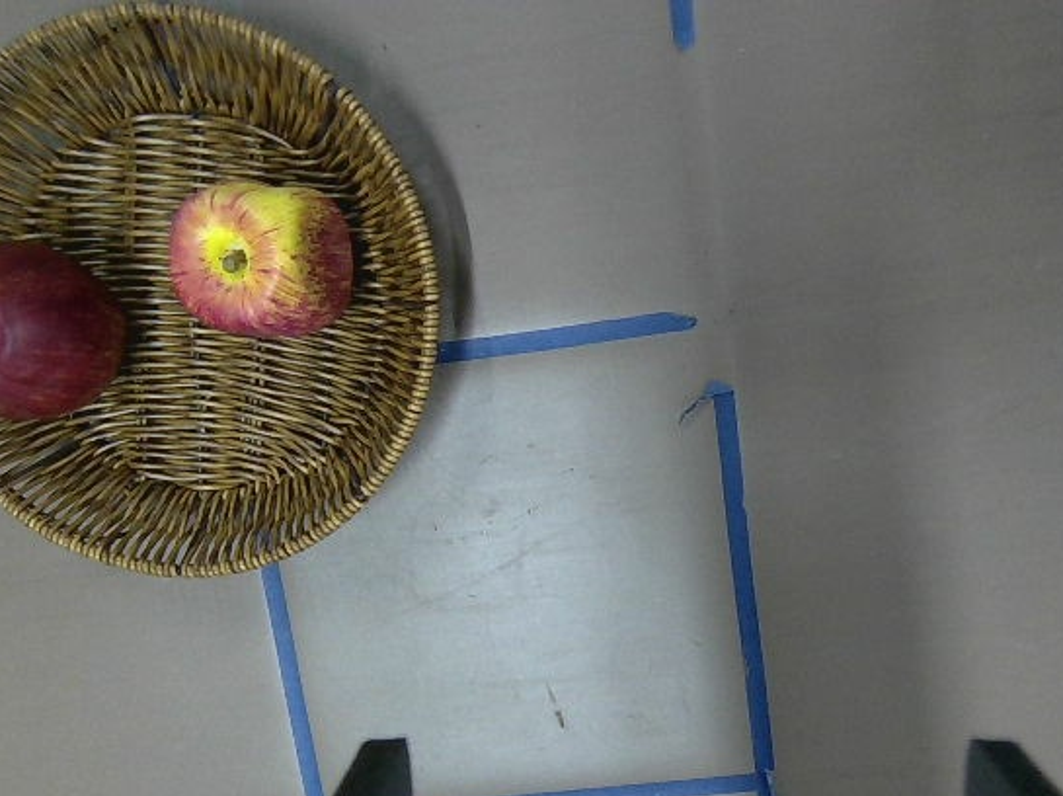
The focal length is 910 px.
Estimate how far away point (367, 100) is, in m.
0.413
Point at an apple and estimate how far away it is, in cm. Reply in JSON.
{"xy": [258, 258], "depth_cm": 36.1}
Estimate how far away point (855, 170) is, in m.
0.406
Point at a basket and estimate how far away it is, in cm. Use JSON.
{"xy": [219, 527], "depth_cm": 43.7}
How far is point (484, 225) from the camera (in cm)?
42.1
